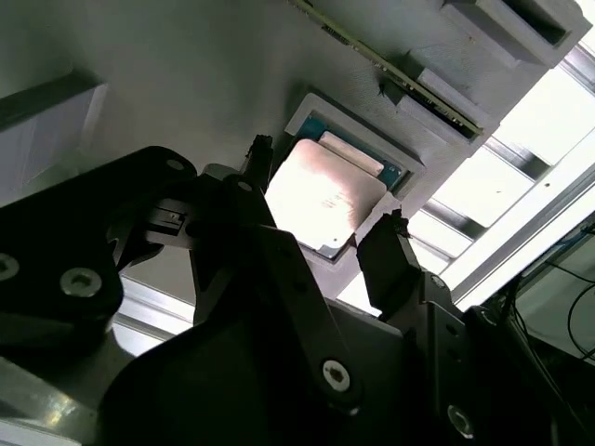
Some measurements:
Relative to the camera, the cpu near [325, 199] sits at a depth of 0.154 meters.
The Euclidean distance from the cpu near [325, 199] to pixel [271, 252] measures 0.073 meters.
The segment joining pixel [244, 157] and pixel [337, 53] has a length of 0.056 meters.
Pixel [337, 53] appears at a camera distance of 0.136 meters.
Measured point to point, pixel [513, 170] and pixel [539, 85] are 0.038 meters apart.
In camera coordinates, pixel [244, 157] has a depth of 0.160 meters.
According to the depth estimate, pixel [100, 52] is 0.138 meters from the camera.
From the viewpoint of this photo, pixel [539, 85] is 0.148 meters away.
